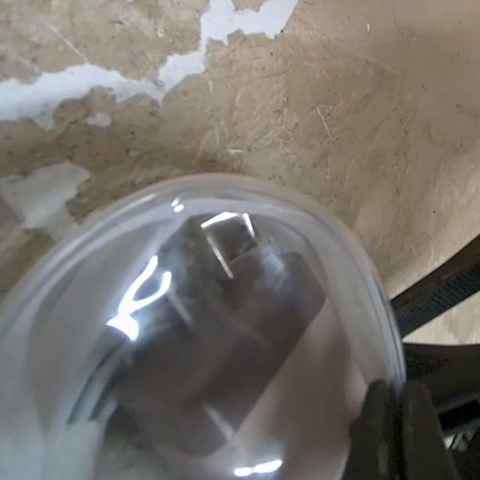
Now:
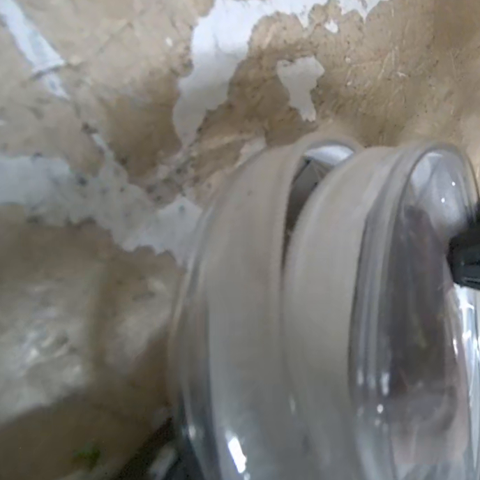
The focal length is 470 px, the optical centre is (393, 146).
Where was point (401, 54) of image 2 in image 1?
[230, 128]
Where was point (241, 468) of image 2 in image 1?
out of view
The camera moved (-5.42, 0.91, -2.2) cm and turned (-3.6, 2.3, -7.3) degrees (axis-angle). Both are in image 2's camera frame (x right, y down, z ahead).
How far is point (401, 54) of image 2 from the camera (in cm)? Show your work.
Match in image 1: (230, 128)
Lens distortion: small, but non-square pixels can throw off triangulation
Depth ≈ 15.7 cm
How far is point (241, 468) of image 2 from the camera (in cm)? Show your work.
Match in image 1: out of view, so can't triangulate
Depth ≈ 7.7 cm
